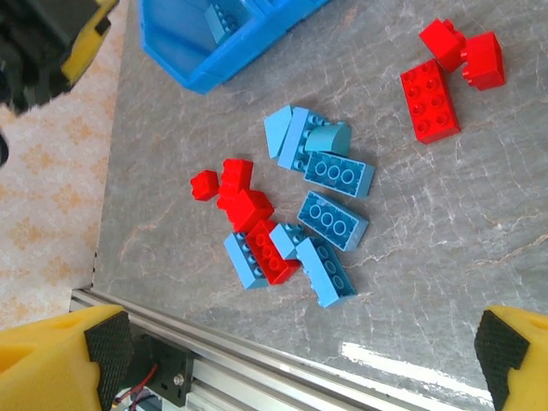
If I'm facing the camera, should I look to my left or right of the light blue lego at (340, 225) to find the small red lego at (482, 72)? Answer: left
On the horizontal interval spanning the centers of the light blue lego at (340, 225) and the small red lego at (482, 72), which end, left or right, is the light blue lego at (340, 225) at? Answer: left
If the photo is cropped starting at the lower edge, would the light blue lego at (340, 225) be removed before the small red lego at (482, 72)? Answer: yes
